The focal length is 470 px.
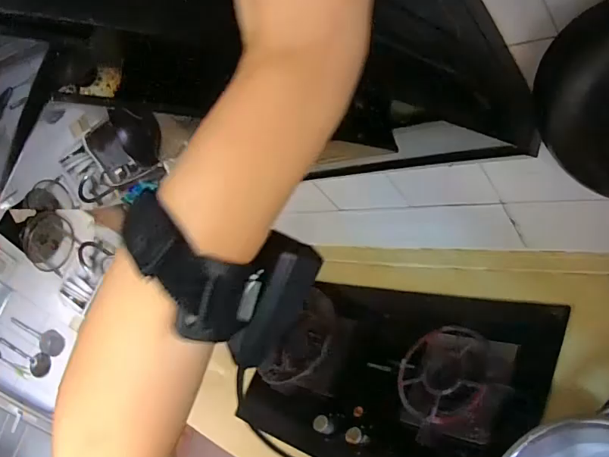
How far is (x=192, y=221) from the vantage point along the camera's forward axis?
0.182 metres

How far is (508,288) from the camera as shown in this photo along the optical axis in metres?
0.832

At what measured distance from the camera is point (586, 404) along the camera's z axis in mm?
605

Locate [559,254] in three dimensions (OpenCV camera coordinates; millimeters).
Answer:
(463, 46, 758)

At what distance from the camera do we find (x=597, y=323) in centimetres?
69.1

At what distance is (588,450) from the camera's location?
21.22 inches

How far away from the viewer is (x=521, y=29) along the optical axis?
46.1 centimetres

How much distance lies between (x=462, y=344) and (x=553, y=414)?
21.6 cm

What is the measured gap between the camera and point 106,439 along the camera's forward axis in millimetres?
171

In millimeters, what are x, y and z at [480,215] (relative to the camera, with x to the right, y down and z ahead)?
(333, -26, 840)

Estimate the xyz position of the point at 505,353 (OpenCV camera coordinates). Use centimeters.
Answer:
(34.9, 22.0, 74.3)

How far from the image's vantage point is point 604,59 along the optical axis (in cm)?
36.0

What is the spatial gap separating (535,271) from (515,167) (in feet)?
0.681

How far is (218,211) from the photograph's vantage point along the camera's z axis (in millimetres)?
184
